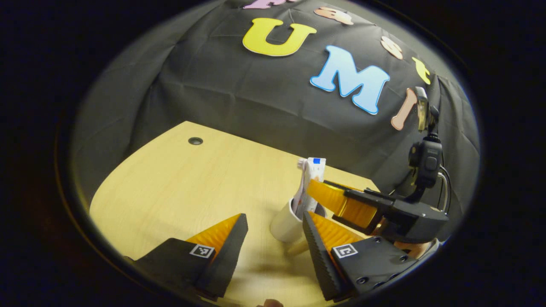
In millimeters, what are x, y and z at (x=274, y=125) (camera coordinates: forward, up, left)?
(602, 163, -4)

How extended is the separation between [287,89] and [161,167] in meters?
0.570

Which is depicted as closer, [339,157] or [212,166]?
[212,166]

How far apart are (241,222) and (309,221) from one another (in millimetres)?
69

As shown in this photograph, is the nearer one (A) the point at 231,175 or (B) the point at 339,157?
(A) the point at 231,175

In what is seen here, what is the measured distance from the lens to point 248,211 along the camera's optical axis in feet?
0.997

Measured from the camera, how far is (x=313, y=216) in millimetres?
128

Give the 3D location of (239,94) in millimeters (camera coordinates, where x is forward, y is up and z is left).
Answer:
(531, 315, 150)

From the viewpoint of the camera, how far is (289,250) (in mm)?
224

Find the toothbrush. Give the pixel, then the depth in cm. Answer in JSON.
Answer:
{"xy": [304, 183], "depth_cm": 21.4}

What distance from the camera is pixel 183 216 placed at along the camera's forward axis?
0.717ft

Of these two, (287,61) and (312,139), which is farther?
(312,139)

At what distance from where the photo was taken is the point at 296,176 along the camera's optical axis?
1.697ft

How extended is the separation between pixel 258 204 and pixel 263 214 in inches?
1.36

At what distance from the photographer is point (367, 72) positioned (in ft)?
1.359

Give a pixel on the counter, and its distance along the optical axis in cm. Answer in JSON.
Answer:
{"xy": [179, 183], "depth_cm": 28.8}

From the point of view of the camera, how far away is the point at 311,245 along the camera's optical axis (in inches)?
3.44

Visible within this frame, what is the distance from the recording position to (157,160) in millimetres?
305

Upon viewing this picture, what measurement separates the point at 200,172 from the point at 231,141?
25.8 cm

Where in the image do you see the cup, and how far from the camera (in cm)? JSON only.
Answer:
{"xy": [286, 221], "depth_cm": 22.8}
